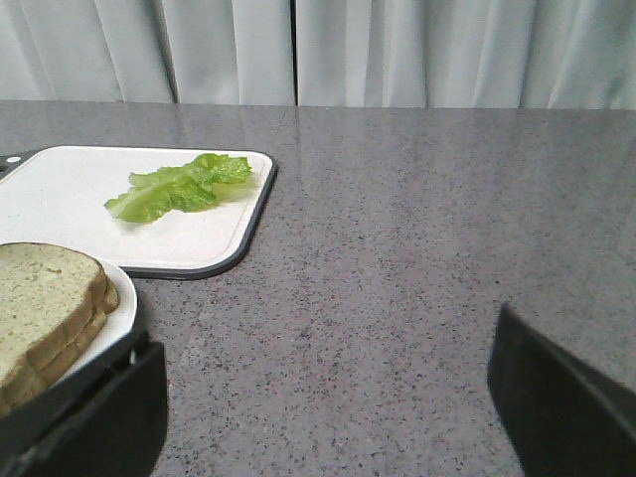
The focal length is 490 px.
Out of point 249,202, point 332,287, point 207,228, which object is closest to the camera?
point 332,287

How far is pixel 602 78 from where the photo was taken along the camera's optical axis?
0.707 metres

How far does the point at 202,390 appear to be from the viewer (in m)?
0.324

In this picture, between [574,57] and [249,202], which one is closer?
[249,202]

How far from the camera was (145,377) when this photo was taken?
10.5 centimetres

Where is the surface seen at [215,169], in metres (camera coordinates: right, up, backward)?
(-0.108, 0.062, -0.531)

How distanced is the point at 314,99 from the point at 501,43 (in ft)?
0.916

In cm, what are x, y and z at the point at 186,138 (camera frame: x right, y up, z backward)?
(-17.6, 12.1, -67.1)

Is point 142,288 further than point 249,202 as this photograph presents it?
No

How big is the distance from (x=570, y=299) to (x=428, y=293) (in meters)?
0.110

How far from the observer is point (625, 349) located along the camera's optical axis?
1.133 feet

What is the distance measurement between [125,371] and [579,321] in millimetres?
362

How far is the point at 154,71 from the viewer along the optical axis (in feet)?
2.499

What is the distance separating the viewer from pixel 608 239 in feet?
1.490

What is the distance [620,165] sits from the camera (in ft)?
1.897

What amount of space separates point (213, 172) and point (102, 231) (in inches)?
4.88

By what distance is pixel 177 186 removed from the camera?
20.03 inches

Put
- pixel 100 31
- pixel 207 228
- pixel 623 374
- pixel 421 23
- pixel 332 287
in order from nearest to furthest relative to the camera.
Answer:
pixel 623 374, pixel 332 287, pixel 207 228, pixel 421 23, pixel 100 31

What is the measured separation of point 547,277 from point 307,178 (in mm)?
274

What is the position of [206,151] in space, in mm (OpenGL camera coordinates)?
(-138, 96, -622)

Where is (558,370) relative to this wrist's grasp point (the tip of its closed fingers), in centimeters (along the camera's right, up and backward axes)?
(4.0, 0.6, 2.8)

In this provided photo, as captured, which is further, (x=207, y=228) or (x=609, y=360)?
(x=207, y=228)

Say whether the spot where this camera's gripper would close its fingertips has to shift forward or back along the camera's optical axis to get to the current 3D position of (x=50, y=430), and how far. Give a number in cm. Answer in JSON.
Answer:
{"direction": "back", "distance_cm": 4.2}

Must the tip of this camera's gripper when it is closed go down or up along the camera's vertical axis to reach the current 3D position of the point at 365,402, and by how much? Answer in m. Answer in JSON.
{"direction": "down", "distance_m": 0.080}

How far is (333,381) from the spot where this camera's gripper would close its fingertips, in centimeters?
22.2

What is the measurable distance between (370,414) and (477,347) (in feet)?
0.319

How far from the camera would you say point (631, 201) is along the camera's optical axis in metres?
0.511
